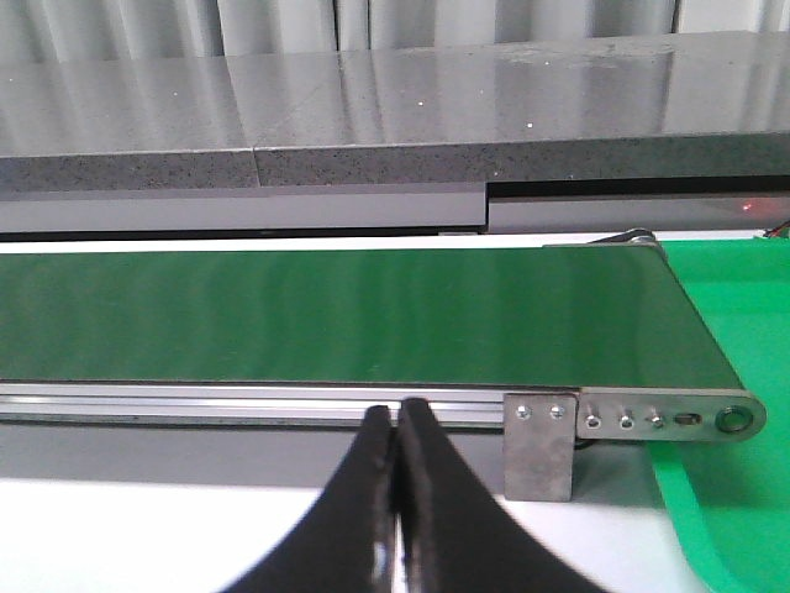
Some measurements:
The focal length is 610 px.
Would the bolted metal end bracket seen at (538, 423) remain out ahead of the end effector after it moves 7 centimetres forward? Reply YES or NO.
Answer:
YES
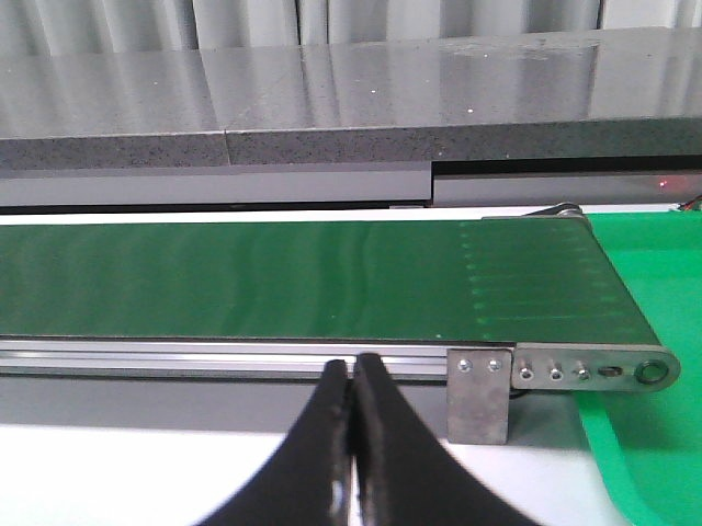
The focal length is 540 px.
Would the green tray seen at (644, 437) remain out ahead of the end effector after it moves 28 centimetres forward? Reply YES or NO.
Answer:
NO
